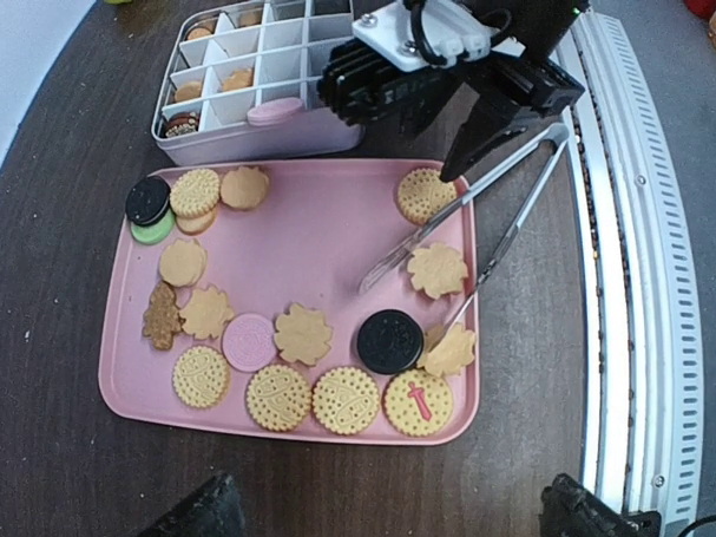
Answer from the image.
Toward the pale pink round cookie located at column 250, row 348, the pink tray located at column 328, row 221 must move in the image in this vertical direction: down.
Keeping the gripper fixed, to line up with it the pale pink round cookie would have to be pushed in this view to the right.
Vertical direction of the grey divided box located at column 281, row 40 from the pale pink round cookie in the frame: up
